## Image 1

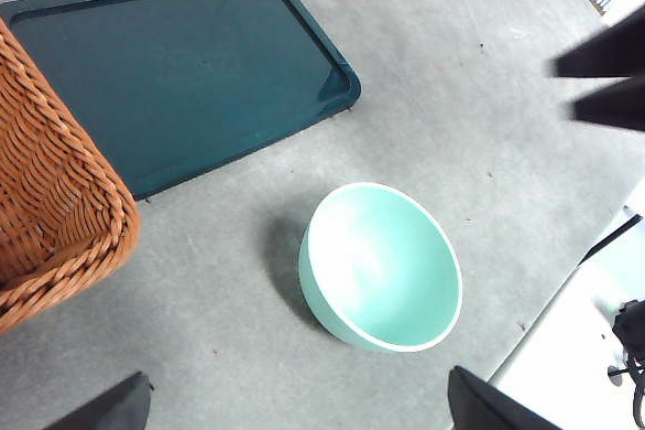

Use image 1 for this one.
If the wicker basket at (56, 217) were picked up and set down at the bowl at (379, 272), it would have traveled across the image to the right.
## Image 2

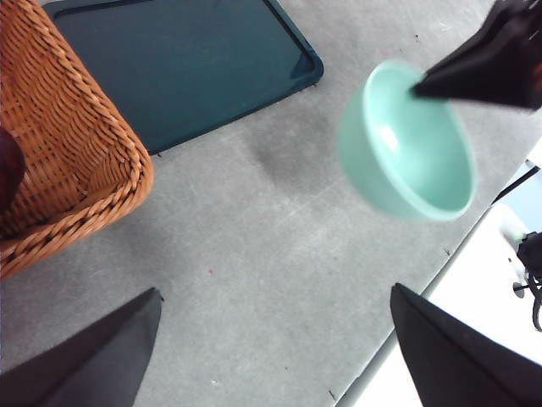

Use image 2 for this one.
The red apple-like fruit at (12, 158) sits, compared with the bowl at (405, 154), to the left in the photo.
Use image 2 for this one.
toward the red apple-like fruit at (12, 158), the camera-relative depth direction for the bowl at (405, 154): closer
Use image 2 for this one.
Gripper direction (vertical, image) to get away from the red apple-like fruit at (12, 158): down.
